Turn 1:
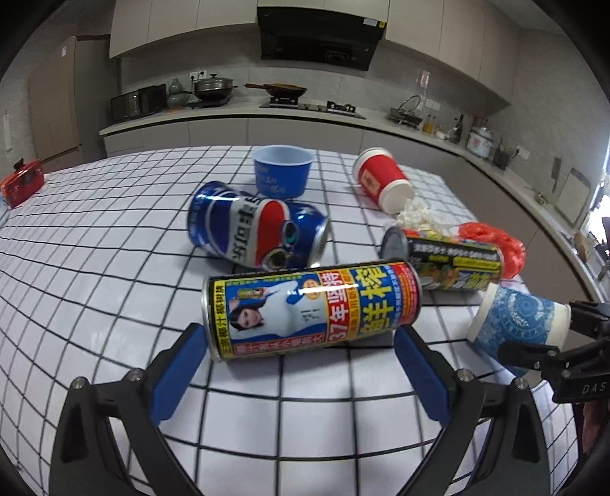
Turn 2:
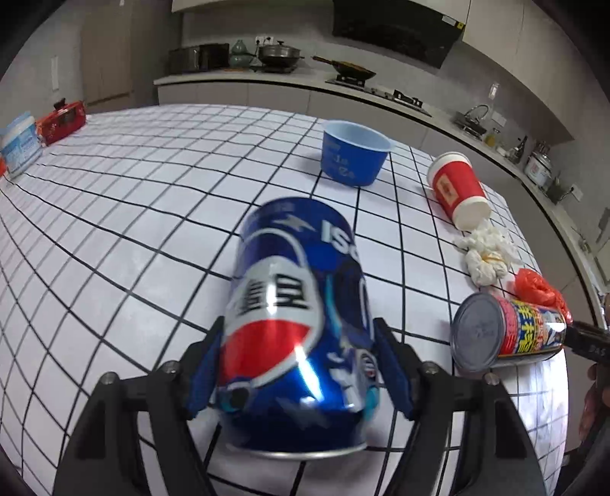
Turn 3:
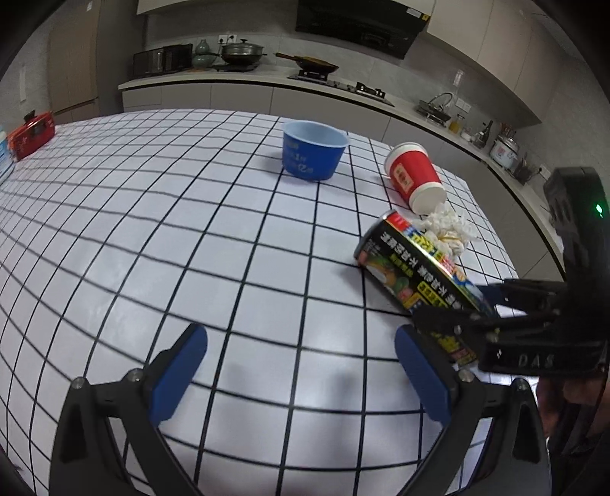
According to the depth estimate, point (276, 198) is 234mm from the camera.
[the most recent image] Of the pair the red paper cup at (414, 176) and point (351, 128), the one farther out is point (351, 128).
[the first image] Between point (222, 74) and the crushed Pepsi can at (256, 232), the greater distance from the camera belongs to point (222, 74).
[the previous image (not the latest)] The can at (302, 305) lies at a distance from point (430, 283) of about 141mm.
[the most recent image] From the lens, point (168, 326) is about 132mm away.
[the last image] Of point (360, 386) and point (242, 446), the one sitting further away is point (360, 386).
